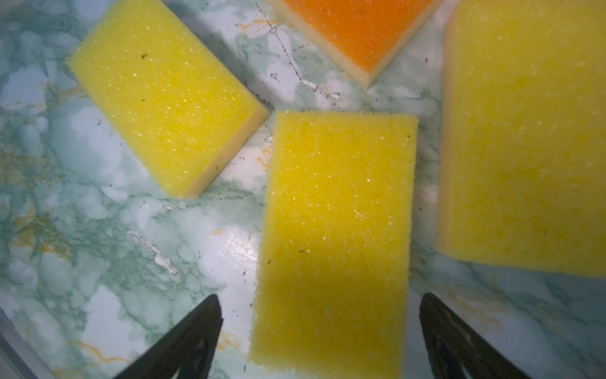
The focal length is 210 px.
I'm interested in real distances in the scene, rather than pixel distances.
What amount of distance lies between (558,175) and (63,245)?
29.3 centimetres

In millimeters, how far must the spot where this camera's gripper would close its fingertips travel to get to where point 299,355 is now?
25

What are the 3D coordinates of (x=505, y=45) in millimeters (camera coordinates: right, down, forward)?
(89, -60, 97)

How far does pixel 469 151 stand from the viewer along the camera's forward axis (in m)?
0.097

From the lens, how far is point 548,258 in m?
0.087

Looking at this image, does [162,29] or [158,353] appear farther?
[162,29]

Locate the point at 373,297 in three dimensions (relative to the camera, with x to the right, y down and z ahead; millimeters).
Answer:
(28, 47, 97)

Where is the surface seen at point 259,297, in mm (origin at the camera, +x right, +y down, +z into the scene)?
(-26, 52, 105)

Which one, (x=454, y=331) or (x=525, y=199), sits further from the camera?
(x=525, y=199)

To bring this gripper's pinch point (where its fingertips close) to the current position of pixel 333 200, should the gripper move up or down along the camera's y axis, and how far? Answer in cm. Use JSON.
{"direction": "up", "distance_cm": 4.4}

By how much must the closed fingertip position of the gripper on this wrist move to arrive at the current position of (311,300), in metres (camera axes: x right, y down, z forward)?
(-0.001, 0.000, 0.006)

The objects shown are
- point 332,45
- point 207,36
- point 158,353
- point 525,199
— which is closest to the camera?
point 158,353

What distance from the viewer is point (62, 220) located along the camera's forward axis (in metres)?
0.155

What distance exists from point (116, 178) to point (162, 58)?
86mm

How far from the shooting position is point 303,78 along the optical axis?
0.134 m

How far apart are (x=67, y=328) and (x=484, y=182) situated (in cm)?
26.5

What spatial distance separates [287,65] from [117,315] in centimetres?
18.9

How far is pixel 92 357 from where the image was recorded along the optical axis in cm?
14.0

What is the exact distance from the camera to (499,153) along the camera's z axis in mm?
94

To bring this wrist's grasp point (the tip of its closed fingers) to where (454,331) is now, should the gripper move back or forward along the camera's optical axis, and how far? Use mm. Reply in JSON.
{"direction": "back", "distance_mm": 25}

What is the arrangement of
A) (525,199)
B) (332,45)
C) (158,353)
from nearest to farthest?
(158,353)
(525,199)
(332,45)

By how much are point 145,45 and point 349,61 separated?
125 millimetres

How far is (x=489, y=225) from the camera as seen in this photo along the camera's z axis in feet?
0.301

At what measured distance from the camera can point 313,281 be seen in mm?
102

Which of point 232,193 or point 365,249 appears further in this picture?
point 232,193

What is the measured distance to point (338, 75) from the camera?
130 millimetres
